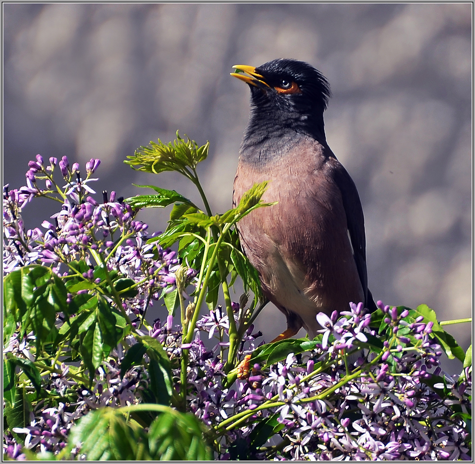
sensor-to-green stem at pixel column 204, row 286 distance	39.2 centimeters
